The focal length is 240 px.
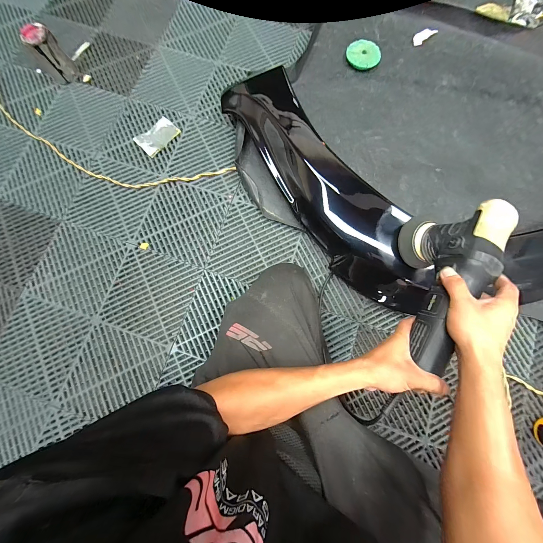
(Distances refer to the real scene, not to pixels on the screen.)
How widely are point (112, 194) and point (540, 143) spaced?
3.772ft

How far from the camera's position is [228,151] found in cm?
66.7

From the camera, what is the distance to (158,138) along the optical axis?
665 millimetres

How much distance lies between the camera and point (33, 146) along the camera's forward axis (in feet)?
2.228

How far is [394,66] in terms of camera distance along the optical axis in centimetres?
69.8

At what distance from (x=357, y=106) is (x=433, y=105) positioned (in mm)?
216

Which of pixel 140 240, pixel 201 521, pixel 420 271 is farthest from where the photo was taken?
pixel 140 240

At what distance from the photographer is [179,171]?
0.656m

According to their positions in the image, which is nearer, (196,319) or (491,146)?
(196,319)

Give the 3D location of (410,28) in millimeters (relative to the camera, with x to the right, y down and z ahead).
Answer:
(409, -716, 712)

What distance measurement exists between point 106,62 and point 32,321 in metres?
0.766

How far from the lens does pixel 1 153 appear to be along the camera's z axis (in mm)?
685

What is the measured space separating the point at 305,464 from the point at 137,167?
2.519ft

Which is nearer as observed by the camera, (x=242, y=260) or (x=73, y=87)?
(x=242, y=260)

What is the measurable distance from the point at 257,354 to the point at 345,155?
1.810ft

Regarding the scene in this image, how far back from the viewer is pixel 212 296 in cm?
58.8

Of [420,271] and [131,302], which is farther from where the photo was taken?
[131,302]

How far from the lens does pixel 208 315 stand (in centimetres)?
57.9

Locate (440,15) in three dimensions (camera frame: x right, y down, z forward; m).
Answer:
(0.496, -0.749, 0.709)

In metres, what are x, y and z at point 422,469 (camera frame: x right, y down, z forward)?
(0.226, 0.296, 0.362)

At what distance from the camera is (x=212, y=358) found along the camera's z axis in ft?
1.473

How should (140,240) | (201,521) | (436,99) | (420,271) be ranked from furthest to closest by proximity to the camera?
(436,99), (140,240), (420,271), (201,521)

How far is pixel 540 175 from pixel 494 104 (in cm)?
23.3
